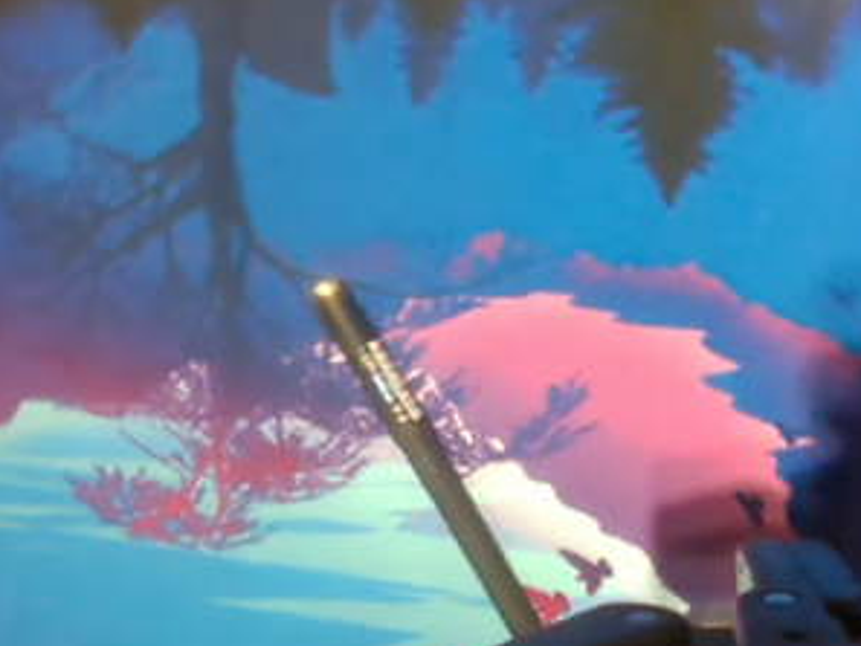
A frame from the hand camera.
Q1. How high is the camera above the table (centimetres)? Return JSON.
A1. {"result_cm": 42.3}

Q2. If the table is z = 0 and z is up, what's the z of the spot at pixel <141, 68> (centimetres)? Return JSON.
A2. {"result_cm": 0.0}

